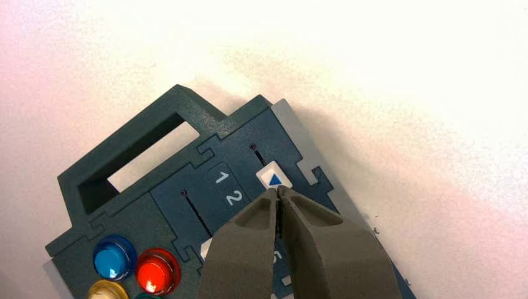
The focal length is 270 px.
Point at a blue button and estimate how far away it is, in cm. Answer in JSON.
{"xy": [114, 252], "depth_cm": 17.9}
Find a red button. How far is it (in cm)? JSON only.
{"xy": [158, 274], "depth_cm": 17.3}
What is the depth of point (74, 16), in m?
0.28
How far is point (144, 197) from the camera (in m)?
0.18
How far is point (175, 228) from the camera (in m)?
0.18
